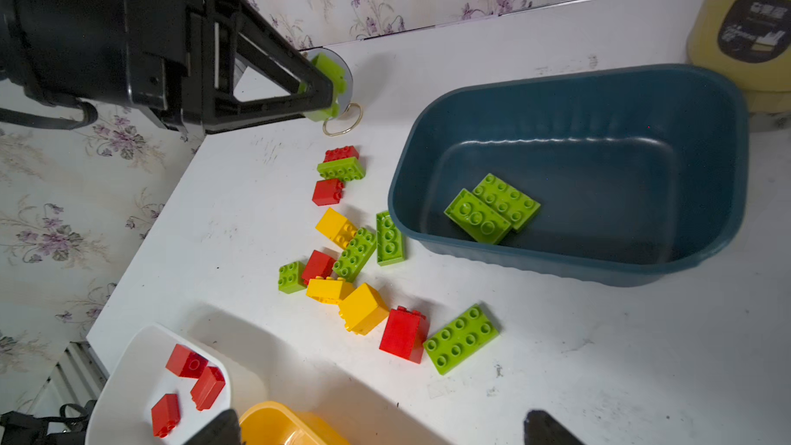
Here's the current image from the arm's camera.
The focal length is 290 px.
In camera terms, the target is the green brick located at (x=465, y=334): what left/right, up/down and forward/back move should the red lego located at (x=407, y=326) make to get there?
5.2 cm right / 0.6 cm down / 0.8 cm back

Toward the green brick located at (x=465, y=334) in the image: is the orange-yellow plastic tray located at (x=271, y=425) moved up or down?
up

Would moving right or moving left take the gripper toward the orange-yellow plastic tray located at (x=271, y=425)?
left

